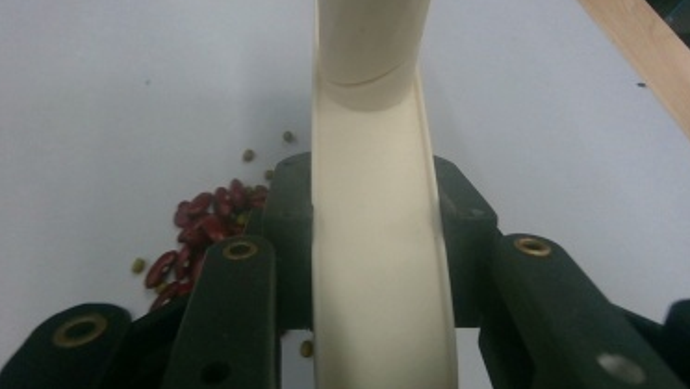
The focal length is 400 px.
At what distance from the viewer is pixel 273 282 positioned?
0.214ft

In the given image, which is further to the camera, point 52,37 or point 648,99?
point 648,99

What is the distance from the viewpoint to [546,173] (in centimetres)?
20.5

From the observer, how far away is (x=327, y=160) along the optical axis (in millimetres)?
90

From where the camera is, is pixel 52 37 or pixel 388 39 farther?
pixel 52 37

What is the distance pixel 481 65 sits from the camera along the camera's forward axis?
23.8 centimetres

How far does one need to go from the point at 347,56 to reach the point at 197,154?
0.113 m

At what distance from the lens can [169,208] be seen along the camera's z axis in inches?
6.34

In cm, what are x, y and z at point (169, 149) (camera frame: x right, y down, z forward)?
(-7.7, -2.0, 17.4)

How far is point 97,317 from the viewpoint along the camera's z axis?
59 millimetres

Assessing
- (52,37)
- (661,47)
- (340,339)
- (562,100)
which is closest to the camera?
(340,339)

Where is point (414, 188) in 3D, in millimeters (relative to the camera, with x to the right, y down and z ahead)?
(15, -1, 87)

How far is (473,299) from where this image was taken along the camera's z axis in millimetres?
83

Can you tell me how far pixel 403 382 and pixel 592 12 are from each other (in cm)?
35.0

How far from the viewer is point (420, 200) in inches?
3.35

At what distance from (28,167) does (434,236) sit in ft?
0.548

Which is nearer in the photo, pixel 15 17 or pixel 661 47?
pixel 15 17

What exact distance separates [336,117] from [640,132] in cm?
22.1

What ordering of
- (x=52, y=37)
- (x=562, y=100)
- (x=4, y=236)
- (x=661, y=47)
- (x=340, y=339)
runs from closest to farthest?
(x=340, y=339), (x=4, y=236), (x=52, y=37), (x=562, y=100), (x=661, y=47)

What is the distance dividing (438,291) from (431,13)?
0.224 meters

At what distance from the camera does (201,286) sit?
6.4 centimetres

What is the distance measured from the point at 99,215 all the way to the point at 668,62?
0.383 meters

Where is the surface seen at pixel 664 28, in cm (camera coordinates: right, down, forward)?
(25.6, -13.3, 32.8)
